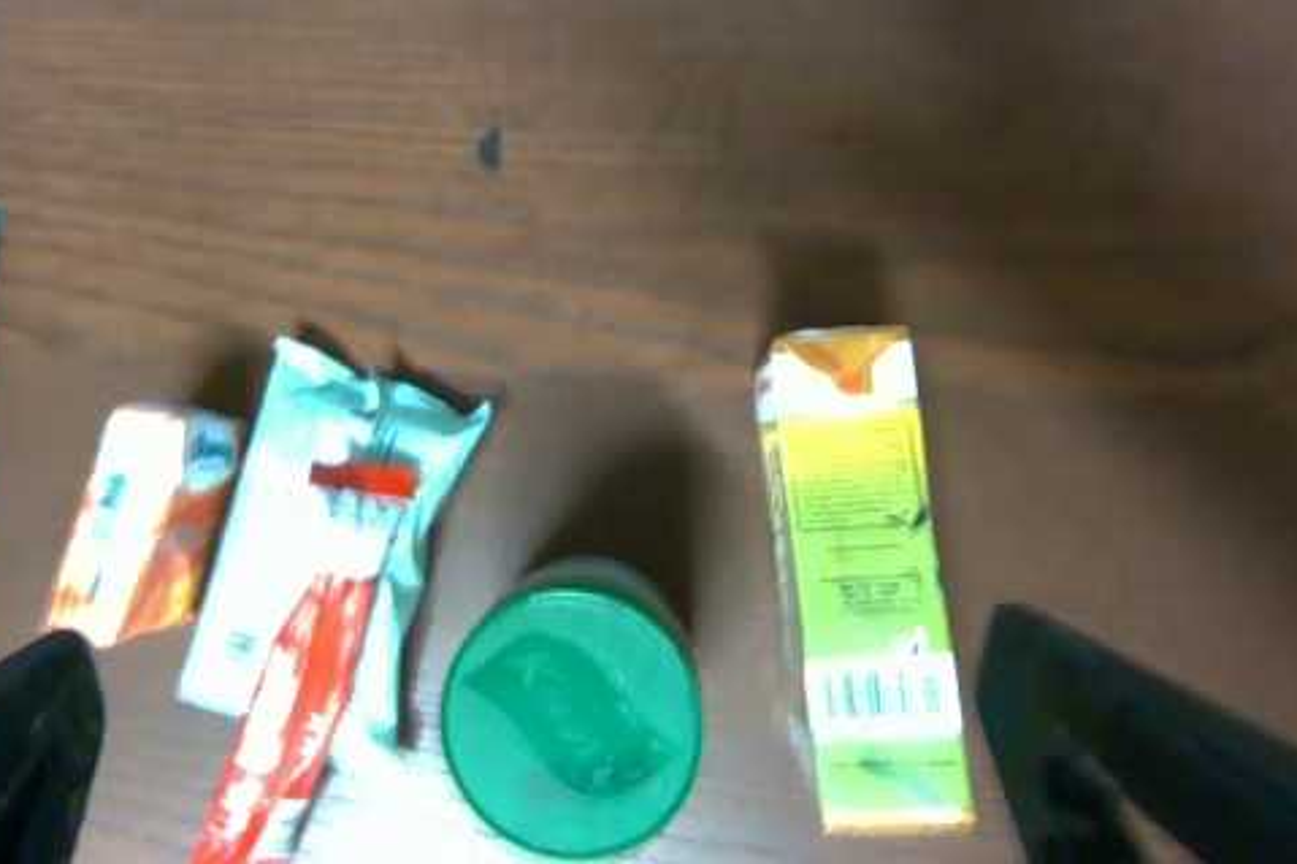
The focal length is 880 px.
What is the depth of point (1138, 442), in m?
0.280
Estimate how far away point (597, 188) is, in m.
0.315
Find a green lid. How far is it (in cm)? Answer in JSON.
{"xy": [572, 719], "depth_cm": 21.2}
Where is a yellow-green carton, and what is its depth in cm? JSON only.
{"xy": [851, 564], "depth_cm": 23.6}
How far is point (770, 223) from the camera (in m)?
0.305
